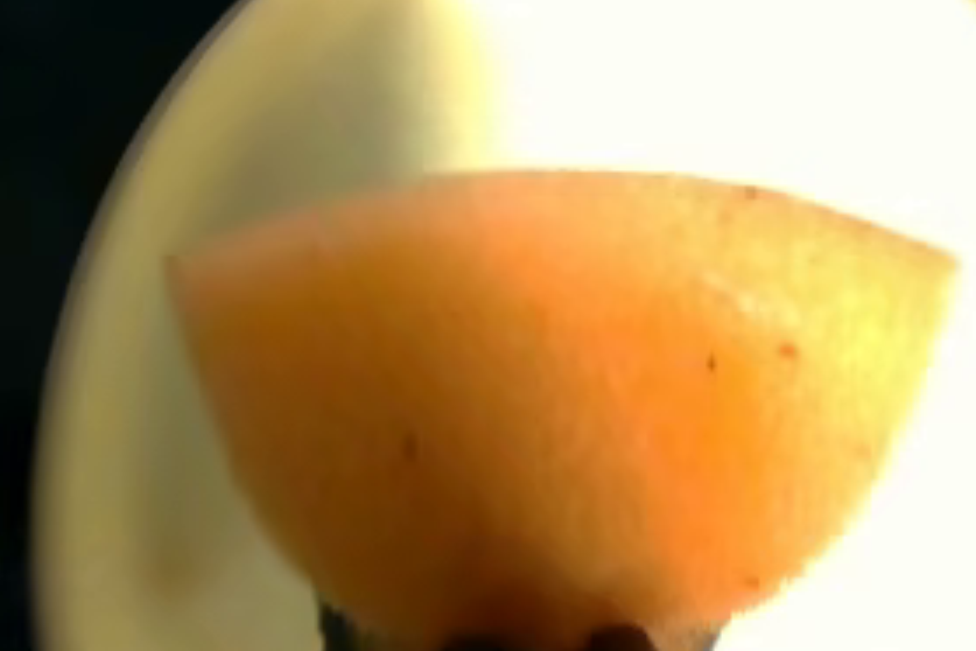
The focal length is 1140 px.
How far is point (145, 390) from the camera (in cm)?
15.1
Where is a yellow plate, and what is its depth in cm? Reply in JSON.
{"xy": [617, 1], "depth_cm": 19.4}
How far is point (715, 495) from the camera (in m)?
0.090
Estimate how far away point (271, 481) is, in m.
0.094
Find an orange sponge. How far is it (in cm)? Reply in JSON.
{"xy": [561, 376], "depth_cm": 8.9}
